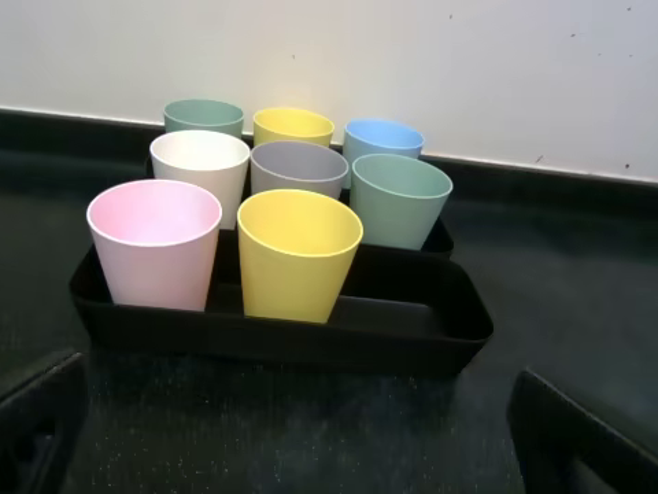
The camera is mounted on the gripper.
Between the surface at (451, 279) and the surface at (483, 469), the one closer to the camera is the surface at (483, 469).
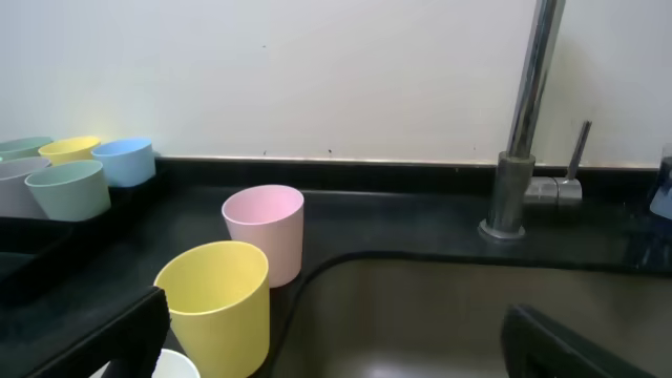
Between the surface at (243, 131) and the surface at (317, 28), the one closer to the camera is the surface at (317, 28).
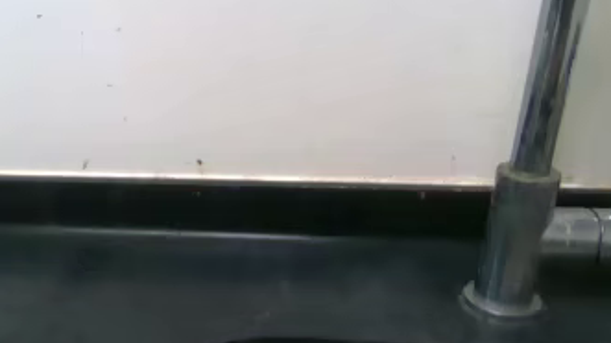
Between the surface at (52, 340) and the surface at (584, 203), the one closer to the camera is the surface at (52, 340).
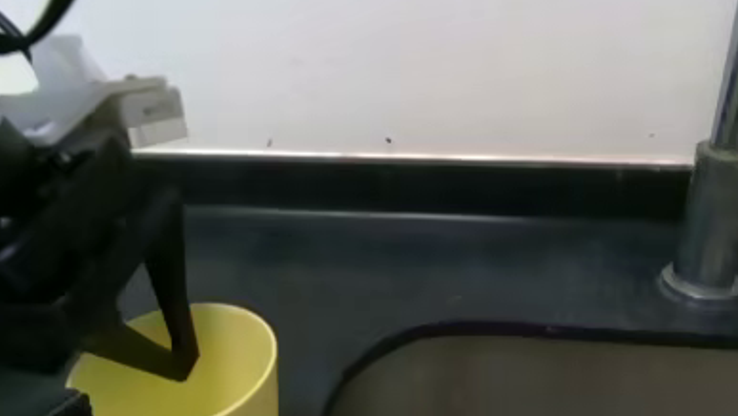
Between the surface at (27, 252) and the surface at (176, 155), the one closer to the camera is the surface at (27, 252).
